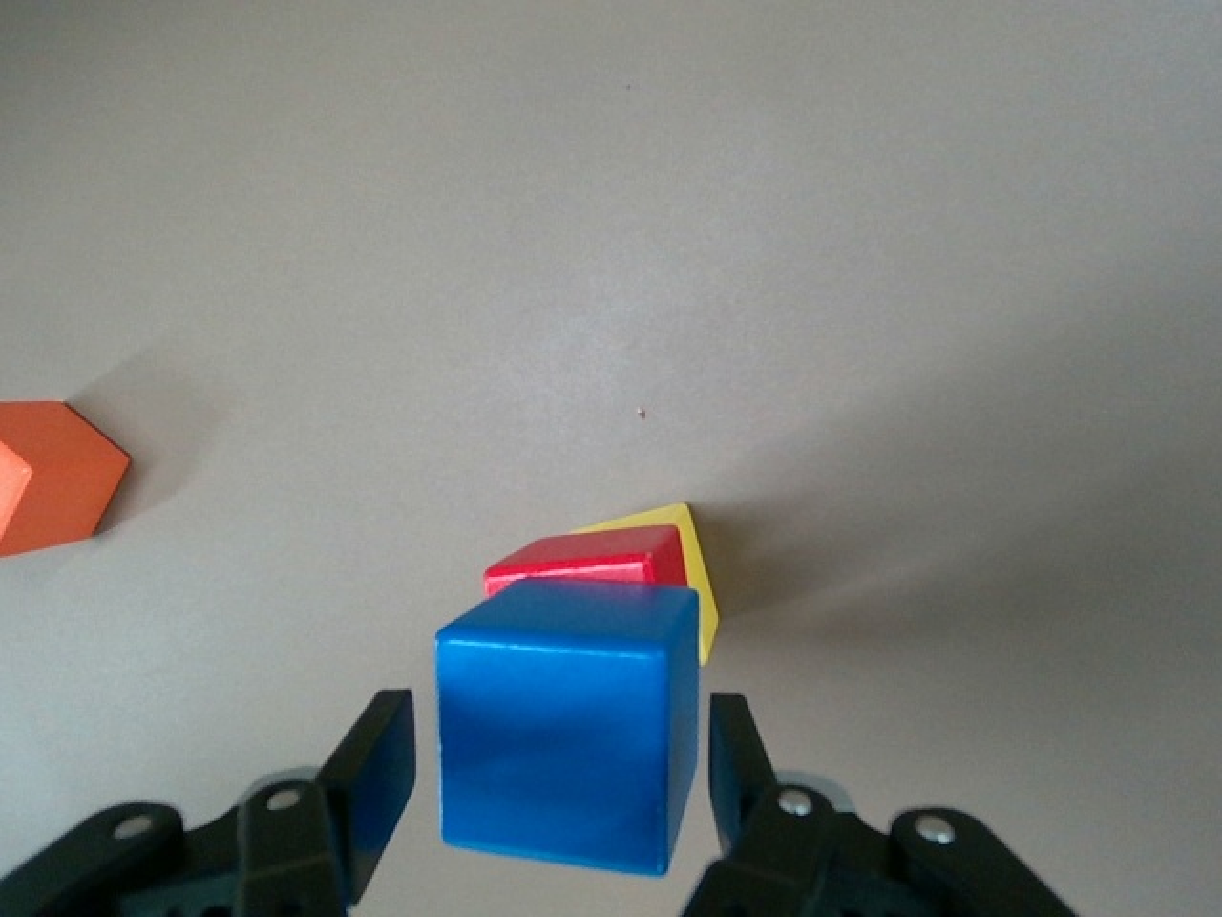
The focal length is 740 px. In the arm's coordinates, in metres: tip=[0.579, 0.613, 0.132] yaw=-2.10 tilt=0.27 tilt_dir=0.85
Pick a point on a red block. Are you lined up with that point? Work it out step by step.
Red block: pixel (625, 554)
Where the gripper would land: (567, 730)
Error right in the picture ≈ 0.005 m
Error up in the picture ≈ 0.033 m
Picture right, in the arm's axes = (cos(yaw), sin(yaw)) = (cos(-2.10), sin(-2.10)) = (-0.505, -0.863)
Picture up, in the arm's axes = (-sin(yaw), cos(yaw)) = (0.863, -0.505)
Move = error right × picture right + error up × picture up = 0.005 × (-0.505, -0.863) + 0.033 × (0.863, -0.505) = (0.026, -0.021) m
New position = tip + move = (0.579, 0.613) + (0.026, -0.021) = (0.605, 0.592) m
Length of the move = √(0.026² + (-0.021)²) = 0.033 m
Lined up (within 0.02 m)? 0.033 ≥ 0.02, so no
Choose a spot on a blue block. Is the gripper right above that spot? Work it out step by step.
Blue block: pixel (566, 677)
Where the gripper would land: (567, 730)
Error right in the picture ≈ 0.006 m
Error up in the picture ≈ 0.019 m
Picture right, in the arm's axes = (cos(yaw), sin(yaw)) = (cos(-2.10), sin(-2.10)) = (-0.505, -0.863)
Picture up, in the arm's axes = (-sin(yaw), cos(yaw)) = (0.863, -0.505)
Move = error right × picture right + error up × picture up = 0.006 × (-0.505, -0.863) + 0.019 × (0.863, -0.505) = (0.013, -0.015) m
New position = tip + move = (0.579, 0.613) + (0.013, -0.015) = (0.592, 0.598) m
Length of the move = √(0.013² + (-0.015)²) = 0.01985 m
Lined up (within 0.02 m)? 0.01985 < 0.02, so yes
